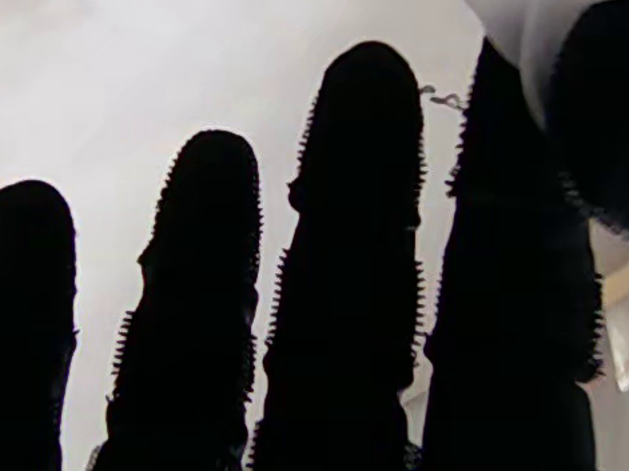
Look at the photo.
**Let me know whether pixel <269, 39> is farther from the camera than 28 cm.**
Yes

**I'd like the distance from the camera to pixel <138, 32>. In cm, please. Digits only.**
59.8

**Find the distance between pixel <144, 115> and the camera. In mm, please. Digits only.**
616

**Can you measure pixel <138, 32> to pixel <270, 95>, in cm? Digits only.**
13.2

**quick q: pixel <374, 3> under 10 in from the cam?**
No

